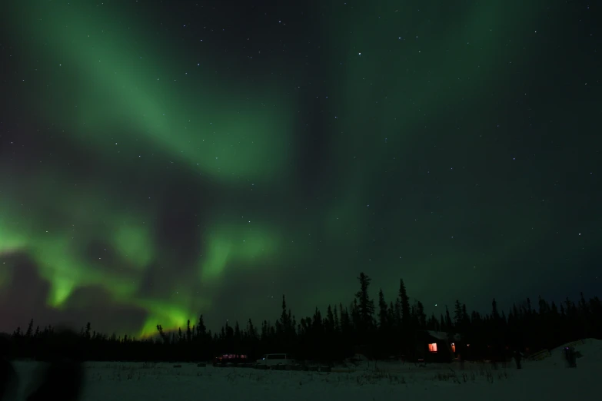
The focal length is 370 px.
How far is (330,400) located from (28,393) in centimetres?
1053

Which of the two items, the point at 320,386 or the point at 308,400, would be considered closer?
the point at 308,400

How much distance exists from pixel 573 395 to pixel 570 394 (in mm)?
159

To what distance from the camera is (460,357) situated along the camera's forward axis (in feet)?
157

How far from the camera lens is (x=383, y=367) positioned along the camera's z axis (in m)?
38.1

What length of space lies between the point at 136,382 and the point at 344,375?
43.5ft

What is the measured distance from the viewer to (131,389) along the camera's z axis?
1567 cm

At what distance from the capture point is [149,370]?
31.1m

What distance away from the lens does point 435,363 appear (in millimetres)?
44094

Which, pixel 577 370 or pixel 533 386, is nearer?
pixel 533 386

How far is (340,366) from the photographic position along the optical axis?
141ft

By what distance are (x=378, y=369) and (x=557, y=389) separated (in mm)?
18912

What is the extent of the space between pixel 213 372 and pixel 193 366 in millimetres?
16614

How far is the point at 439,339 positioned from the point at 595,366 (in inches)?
1200

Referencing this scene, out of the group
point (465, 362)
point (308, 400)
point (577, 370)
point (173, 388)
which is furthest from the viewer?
point (465, 362)

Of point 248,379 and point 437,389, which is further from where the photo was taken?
point 248,379

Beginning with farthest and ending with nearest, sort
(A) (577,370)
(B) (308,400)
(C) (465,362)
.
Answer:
1. (C) (465,362)
2. (A) (577,370)
3. (B) (308,400)

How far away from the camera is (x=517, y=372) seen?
21672mm

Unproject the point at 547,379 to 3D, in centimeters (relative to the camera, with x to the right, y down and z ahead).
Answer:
(1118, 810, 1662)

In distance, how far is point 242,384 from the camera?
59.4 feet

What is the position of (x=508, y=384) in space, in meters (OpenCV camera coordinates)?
(8.90, 7.90, 15.74)

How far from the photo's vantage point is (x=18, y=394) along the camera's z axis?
13.0 metres

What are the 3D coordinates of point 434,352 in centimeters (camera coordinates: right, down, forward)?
(1853, 2127, 5116)
